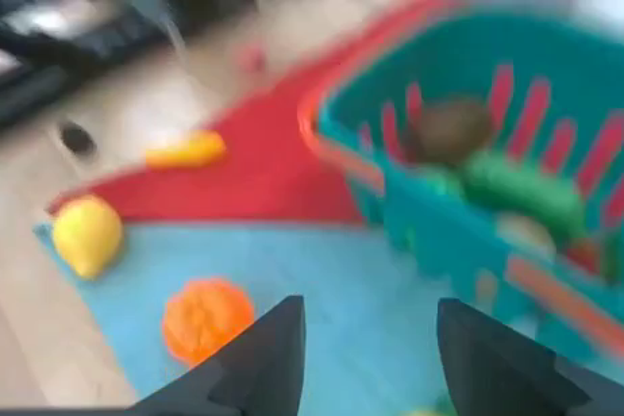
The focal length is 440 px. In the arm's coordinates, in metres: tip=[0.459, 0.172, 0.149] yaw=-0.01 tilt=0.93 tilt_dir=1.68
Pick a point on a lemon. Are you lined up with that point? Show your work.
Lemon: pixel (87, 224)
Spot straight below the gripper: (402, 415)
Gap right in the image ≈ -0.204 m
Gap up in the image ≈ 0.126 m
Image right, in the arm's axes = (cos(yaw), sin(yaw)) = (cos(-0.01), sin(-0.01)) = (1.000, -0.010)
Image up, in the arm's axes = (-sin(yaw), cos(yaw)) = (0.010, 1.000)
Move = gap right * image right + gap up * image up = -0.204 * (1.000, -0.010) + 0.126 * (0.010, 1.000) = (-0.203, 0.128) m
Goal = tip + move = (0.459, 0.172) + (-0.203, 0.128) = (0.256, 0.300) m
Distance to move = sqrt((-0.203)^2 + 0.128^2) = 0.240 m
Lined up (within 0.02 m)? 0.240 >= 0.02, so no
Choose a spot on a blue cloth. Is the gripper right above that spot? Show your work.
Blue cloth: pixel (374, 380)
Spot straight below the gripper: (402, 415)
Gap right in the image ≈ -0.015 m
Gap up in the image ≈ 0.025 m
Image right, in the arm's axes = (cos(yaw), sin(yaw)) = (cos(-0.01), sin(-0.01)) = (1.000, -0.010)
Image up, in the arm's axes = (-sin(yaw), cos(yaw)) = (0.010, 1.000)
Move = gap right * image right + gap up * image up = -0.015 * (1.000, -0.010) + 0.025 * (0.010, 1.000) = (-0.015, 0.025) m
Goal = tip + move = (0.459, 0.172) + (-0.015, 0.025) = (0.444, 0.197) m
Distance to move = sqrt((-0.015)^2 + 0.025^2) = 0.029 m
Lined up (within 0.02 m)? 0.029 >= 0.02, so no
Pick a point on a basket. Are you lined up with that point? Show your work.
Basket: pixel (620, 122)
Spot straight below the gripper: (402, 415)
Gap right in the image ≈ 0.147 m
Gap up in the image ≈ 0.164 m
Image right, in the arm's axes = (cos(yaw), sin(yaw)) = (cos(-0.01), sin(-0.01)) = (1.000, -0.010)
Image up, in the arm's axes = (-sin(yaw), cos(yaw)) = (0.010, 1.000)
Move = gap right * image right + gap up * image up = 0.147 * (1.000, -0.010) + 0.164 * (0.010, 1.000) = (0.149, 0.163) m
Goal = tip + move = (0.459, 0.172) + (0.149, 0.163) = (0.608, 0.335) m
Distance to move = sqrt(0.149^2 + 0.163^2) = 0.221 m
Lined up (within 0.02 m)? 0.221 >= 0.02, so no
